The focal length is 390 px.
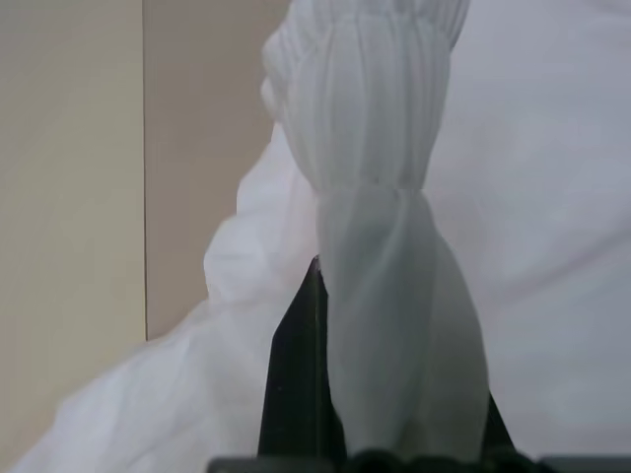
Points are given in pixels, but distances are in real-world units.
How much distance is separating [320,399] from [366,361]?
0.01 m

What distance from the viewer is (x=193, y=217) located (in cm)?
25.2

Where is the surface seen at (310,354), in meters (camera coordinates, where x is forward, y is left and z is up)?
(0.069, 0.001, -0.021)

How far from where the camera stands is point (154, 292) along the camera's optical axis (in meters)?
0.24

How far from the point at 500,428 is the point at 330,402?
0.03 metres

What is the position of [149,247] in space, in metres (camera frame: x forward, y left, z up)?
(0.258, 0.109, -0.007)

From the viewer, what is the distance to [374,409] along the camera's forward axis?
0.07 meters

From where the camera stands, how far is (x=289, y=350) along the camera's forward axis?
0.07 m

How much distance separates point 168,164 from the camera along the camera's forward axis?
27.6 centimetres

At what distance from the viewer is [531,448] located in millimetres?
159

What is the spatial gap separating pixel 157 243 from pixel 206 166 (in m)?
0.06

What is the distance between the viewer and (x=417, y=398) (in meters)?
0.07

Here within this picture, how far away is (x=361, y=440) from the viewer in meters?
0.07

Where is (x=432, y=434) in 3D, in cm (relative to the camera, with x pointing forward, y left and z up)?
(6.7, -2.0, -3.4)

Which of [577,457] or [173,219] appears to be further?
[173,219]

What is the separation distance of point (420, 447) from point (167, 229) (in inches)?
8.98

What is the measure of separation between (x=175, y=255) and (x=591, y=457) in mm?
234

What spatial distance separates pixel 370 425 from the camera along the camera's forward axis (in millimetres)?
68
